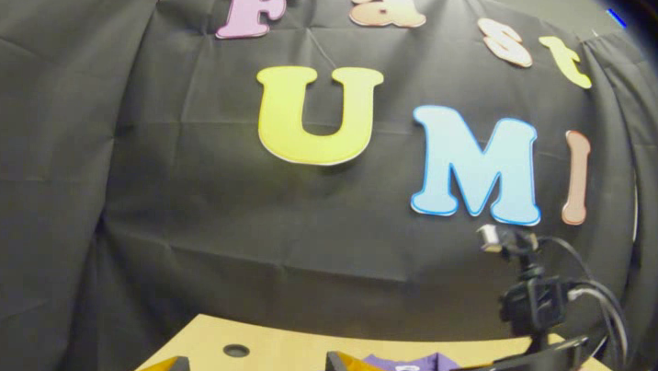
Q: Give me the depth of pixel (414, 83). Answer in a sentence.
A: It's 79.5 cm away.
Q: Taking depth into account, what's the distance between pixel (184, 17) and pixel (238, 73)? Tell me briefly.
A: roughly 49.7 cm
Q: Estimate depth: pixel (47, 300). Answer in a sentence.
A: It's 46.7 cm away.
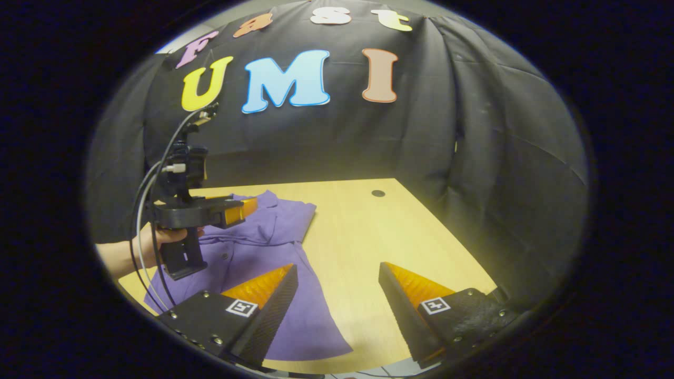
Q: Give me the depth of pixel (294, 116). Answer in a sentence.
A: It's 55.5 cm away.
Q: Taking depth into account, what's the distance between pixel (294, 116) and pixel (298, 203)? Tell me briefly.
A: roughly 36.8 cm
Q: Estimate depth: pixel (415, 97). Answer in a sentence.
A: It's 54.9 cm away.
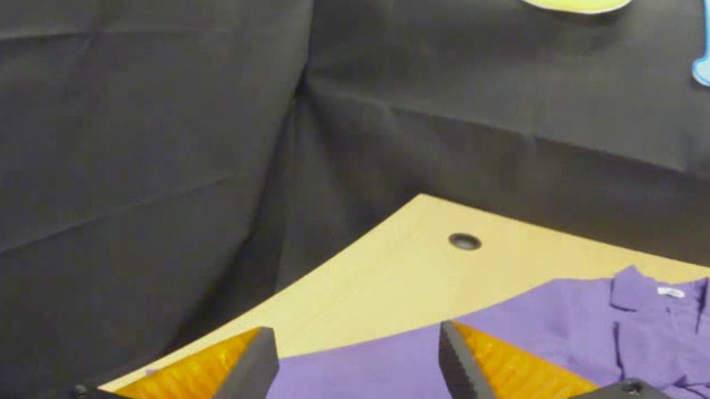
Q: Give me the depth of pixel (379, 41). Answer in a sentence.
A: It's 77.8 cm away.
Q: Taking depth into account, what's the distance between pixel (624, 155) and pixel (379, 41)? Tell me briefly.
A: roughly 62.2 cm
Q: Estimate depth: pixel (230, 126). Answer in a sentence.
A: It's 75.9 cm away.
